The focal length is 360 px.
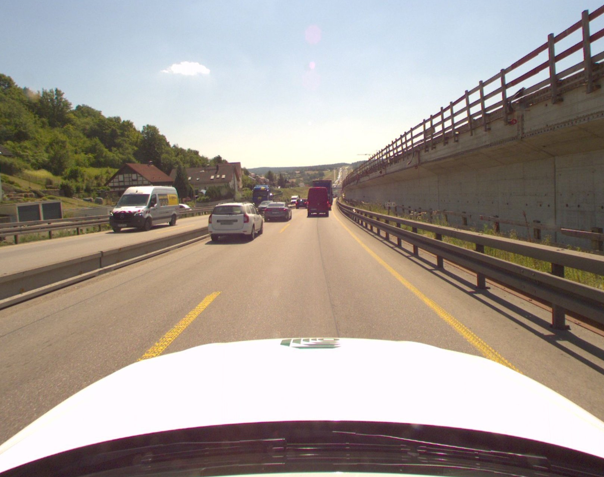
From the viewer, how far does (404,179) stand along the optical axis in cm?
2765

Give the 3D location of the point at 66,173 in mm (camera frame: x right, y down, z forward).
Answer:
(-45444, -12436, 69370)

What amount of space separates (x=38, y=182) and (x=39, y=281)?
6773 cm

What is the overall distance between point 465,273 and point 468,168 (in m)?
9.57

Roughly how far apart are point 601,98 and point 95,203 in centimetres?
6553

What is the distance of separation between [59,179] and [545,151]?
3159 inches

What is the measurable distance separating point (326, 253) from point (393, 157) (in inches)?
686

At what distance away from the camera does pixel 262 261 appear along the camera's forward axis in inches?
374

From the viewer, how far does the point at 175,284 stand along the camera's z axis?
22.7 ft

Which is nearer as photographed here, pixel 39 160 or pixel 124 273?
pixel 124 273

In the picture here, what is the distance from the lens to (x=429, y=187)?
22182 millimetres

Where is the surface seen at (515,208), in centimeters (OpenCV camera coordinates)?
(769, -109, 1288)

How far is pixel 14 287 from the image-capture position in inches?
233

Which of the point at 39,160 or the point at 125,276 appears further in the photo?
the point at 39,160

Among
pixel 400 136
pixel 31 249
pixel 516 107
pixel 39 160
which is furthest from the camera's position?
pixel 39 160

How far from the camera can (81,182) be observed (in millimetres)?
74517

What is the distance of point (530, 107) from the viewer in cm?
978

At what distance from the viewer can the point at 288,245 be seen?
12813mm

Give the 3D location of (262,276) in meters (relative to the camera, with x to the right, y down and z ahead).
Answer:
(-0.81, 0.74, 7.56)

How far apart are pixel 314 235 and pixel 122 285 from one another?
10275mm

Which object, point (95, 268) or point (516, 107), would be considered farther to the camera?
point (516, 107)

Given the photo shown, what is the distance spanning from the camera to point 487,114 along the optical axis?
39.4 feet

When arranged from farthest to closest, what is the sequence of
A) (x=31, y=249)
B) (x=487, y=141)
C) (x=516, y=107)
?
(x=31, y=249), (x=487, y=141), (x=516, y=107)
